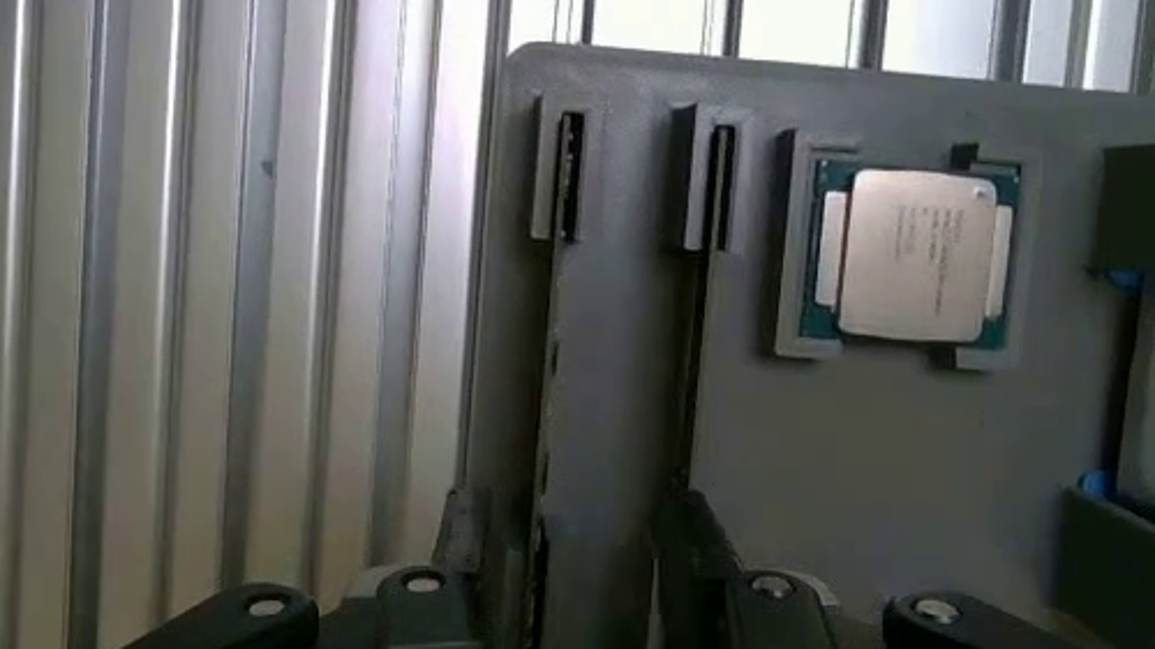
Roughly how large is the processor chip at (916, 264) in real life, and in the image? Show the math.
Real size ≈ 4.2 cm
Edge pixels: (913, 341), (921, 172)
Size in pixels = √((921 - 913)² + (341 - 172)²) = 169 px
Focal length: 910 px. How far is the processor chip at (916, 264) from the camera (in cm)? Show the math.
Depth = focal length × real size / size in pixels = 910 × 4.2 / 169 = 22.6 cm
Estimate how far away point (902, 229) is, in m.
0.23
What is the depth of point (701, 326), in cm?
21.9
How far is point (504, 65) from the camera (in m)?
0.23
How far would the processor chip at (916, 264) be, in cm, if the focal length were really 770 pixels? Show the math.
Depth = focal length × real size / size in pixels = 770 × 4.2 / 169 = 19.1 cm
